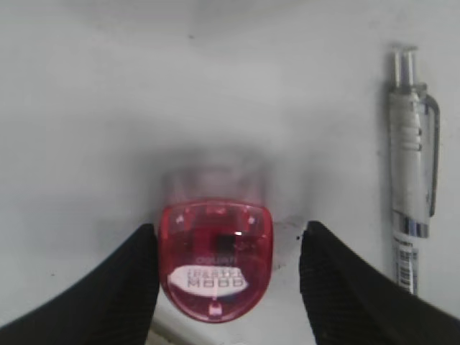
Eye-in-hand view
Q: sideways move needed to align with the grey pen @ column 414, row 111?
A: right 0.057 m
